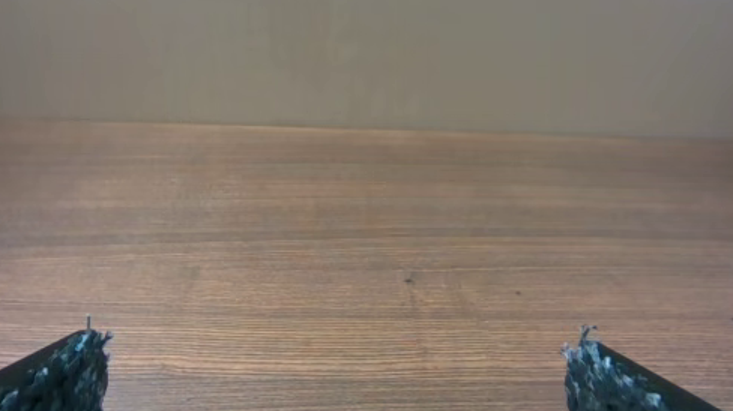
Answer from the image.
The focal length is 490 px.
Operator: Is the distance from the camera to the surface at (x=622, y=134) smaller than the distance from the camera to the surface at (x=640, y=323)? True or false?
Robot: False
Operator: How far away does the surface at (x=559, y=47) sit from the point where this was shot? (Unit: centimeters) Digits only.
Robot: 59.0
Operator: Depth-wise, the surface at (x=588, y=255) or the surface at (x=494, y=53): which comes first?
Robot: surface at (x=588, y=255)
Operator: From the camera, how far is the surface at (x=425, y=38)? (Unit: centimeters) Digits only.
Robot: 57.5
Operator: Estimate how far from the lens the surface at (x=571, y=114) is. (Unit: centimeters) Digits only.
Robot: 63.9
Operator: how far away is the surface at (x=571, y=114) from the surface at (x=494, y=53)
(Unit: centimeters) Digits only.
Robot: 13.8
